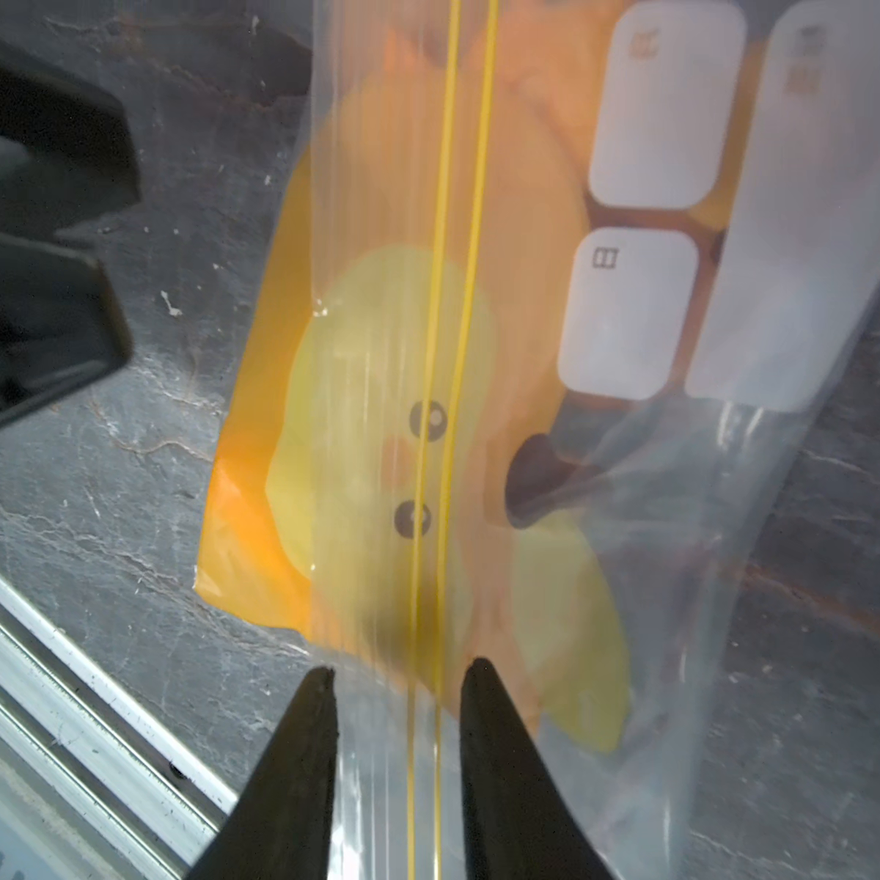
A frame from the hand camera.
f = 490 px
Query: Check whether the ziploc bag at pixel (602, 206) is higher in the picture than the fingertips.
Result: yes
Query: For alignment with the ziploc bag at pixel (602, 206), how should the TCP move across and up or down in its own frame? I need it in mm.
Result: 45mm to the right, 80mm up
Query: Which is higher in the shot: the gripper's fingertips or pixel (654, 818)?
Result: the gripper's fingertips
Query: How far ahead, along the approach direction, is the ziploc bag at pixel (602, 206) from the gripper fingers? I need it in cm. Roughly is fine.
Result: about 6cm
